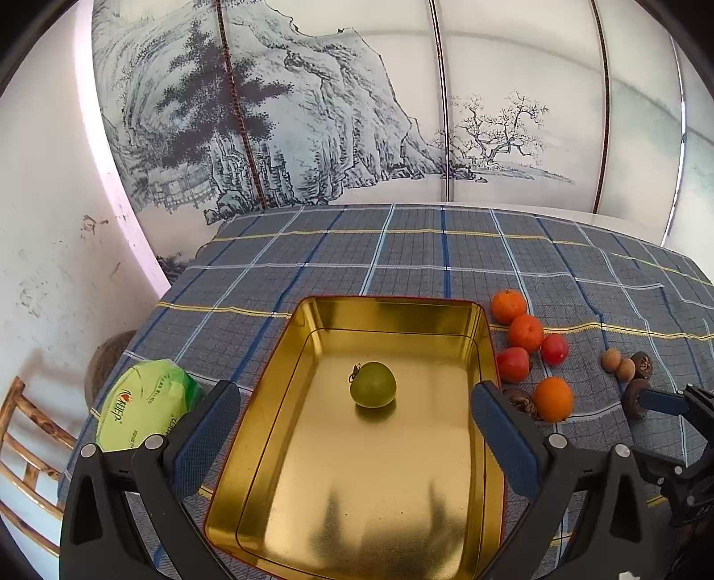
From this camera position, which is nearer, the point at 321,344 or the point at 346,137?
the point at 321,344

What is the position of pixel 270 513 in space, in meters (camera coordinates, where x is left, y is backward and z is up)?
(0.064, -0.154, -0.158)

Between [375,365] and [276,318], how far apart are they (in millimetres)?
159

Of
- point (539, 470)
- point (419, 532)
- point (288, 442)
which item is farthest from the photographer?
point (288, 442)

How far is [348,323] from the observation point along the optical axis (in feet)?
0.916

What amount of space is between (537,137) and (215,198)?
2.893ft

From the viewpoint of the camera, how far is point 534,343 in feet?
0.713

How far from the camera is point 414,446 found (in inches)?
7.40

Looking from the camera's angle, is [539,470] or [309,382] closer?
[539,470]

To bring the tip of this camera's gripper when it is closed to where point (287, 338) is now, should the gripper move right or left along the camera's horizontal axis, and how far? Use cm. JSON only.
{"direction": "left", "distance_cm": 5.9}

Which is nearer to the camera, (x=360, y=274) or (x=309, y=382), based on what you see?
(x=309, y=382)

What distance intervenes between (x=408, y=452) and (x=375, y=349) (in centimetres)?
10.8

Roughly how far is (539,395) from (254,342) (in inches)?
11.43

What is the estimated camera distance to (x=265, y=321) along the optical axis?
12.58 inches

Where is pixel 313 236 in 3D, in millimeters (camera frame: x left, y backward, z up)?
(74, -476, 118)

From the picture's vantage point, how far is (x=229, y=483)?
14.5 centimetres

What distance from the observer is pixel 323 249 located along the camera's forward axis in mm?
434

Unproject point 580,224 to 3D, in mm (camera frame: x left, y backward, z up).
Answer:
(-496, -434, 174)

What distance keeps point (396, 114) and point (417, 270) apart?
16.91 inches

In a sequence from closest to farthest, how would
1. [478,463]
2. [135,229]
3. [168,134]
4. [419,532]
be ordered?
1. [419,532]
2. [478,463]
3. [168,134]
4. [135,229]

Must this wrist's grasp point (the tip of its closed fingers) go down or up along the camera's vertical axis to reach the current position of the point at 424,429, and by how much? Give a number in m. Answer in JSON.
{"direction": "down", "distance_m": 0.066}

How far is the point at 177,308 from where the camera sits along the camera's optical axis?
1.211 ft

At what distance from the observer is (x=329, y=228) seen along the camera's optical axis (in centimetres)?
49.3

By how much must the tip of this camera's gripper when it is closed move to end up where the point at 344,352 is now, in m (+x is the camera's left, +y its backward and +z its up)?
(0.011, -0.139, -0.014)

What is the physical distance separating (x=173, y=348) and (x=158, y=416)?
0.486 feet

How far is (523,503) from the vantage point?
13.3 centimetres

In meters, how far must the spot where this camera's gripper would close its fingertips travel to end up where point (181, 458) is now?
0.088
